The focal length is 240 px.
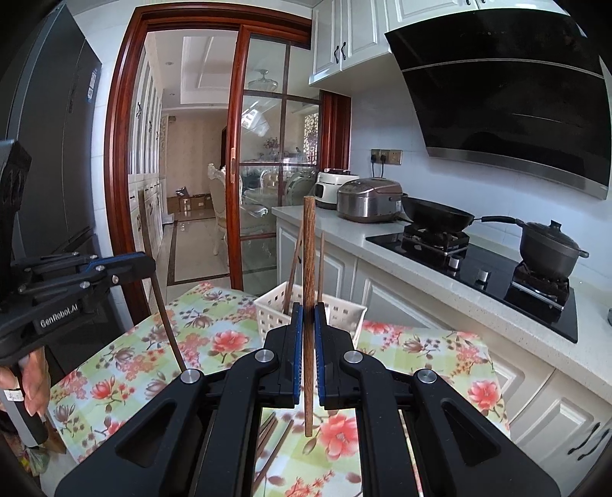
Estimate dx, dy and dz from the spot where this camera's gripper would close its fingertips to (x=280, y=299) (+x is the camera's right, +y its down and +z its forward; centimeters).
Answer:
(-4.7, 4.3, 26.3)

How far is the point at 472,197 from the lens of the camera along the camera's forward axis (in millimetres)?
890

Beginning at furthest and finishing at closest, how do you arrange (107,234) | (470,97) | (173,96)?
(173,96) > (107,234) > (470,97)

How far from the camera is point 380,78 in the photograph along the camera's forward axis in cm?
100.9

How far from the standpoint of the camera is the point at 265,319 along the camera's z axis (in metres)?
0.34

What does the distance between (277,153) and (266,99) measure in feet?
1.32

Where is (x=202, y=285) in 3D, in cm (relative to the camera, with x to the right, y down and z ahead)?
(-31.9, 9.9, 66.4)

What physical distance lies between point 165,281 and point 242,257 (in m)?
1.12

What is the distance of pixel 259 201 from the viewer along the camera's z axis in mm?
1567

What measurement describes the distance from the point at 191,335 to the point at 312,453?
35.3 cm

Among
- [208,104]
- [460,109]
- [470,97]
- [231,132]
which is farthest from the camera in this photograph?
[208,104]

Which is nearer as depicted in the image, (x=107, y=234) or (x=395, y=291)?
(x=395, y=291)

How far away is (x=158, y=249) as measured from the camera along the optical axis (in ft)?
9.26

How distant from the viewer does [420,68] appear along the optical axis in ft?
2.17

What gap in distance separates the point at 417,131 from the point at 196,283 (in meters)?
2.22

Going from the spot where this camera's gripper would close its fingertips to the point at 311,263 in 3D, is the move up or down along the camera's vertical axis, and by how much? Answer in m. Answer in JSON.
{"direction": "up", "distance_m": 0.031}

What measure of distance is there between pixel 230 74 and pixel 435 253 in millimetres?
4236

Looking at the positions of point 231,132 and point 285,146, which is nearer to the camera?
point 231,132

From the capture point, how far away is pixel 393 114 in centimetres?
120.0

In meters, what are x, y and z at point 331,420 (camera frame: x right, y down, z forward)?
(0.036, 0.255, 0.292)

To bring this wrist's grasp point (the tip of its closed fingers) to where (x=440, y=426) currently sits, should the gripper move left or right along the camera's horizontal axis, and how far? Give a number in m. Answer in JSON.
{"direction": "right", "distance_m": 0.034}

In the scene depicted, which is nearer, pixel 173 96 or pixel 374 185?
pixel 374 185

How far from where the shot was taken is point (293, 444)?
9.83 inches

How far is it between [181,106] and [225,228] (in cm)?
337.7

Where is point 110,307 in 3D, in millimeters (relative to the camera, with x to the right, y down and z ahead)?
(-1260, 351, 1088)

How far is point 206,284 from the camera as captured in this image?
670 mm

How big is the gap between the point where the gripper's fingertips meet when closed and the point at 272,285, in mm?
1750
